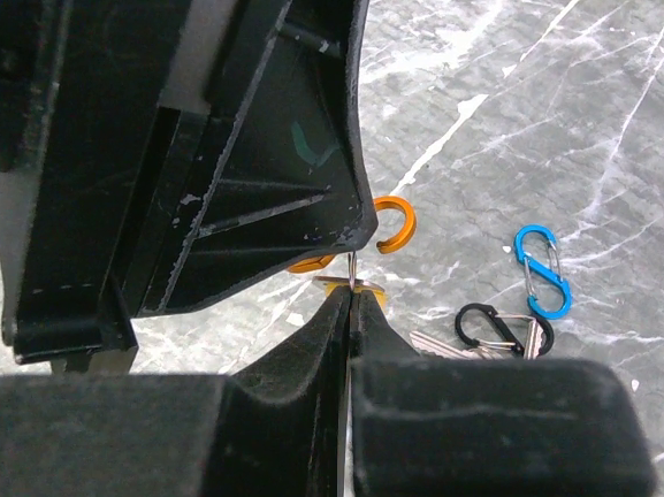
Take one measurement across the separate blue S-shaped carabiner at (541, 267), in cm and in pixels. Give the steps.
True span ≈ 5.1 cm
Opposite edges: (530, 226), (555, 319)
Span in the image = sqrt((555 - 530)^2 + (319 - 226)^2) = 96 px
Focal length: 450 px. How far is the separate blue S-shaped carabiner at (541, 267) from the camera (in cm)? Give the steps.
Depth = focal length * true span / span in the image = 450 * 5.1 / 96 = 23.9 cm
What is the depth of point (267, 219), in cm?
10.4
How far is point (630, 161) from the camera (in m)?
0.264
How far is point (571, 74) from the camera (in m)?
0.282
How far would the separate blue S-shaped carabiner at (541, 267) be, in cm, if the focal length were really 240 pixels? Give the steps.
Depth = focal length * true span / span in the image = 240 * 5.1 / 96 = 12.8 cm
